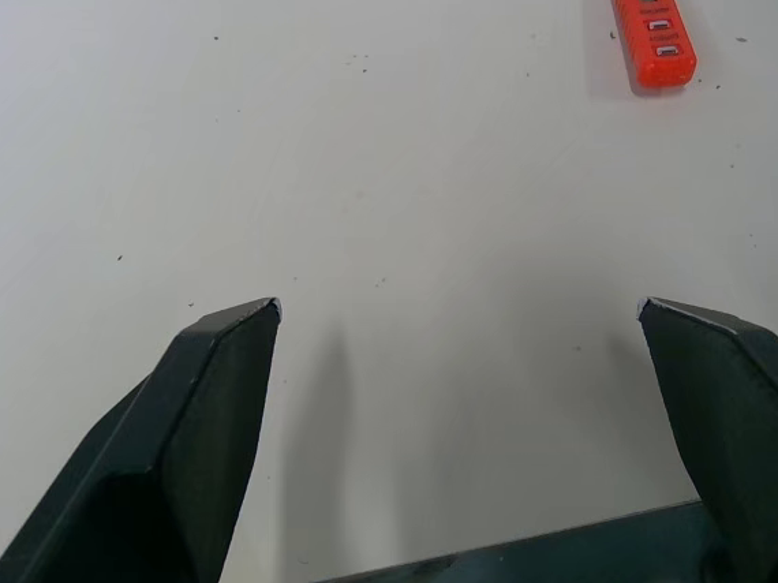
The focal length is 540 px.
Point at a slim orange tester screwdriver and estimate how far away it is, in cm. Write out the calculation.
Position in the image: (658, 43)
Edges: (624, 30), (679, 12)
Size in the image = √((679 − 624)² + (30 − 12)²) = 58 px
Real size ≈ 1.8 cm
Depth = focal length × real size ÷ size in the image = 540 × 1.8 ÷ 58 = 16.8 cm
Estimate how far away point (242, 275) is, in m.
0.15
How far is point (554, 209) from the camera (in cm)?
14.7
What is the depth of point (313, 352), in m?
0.14
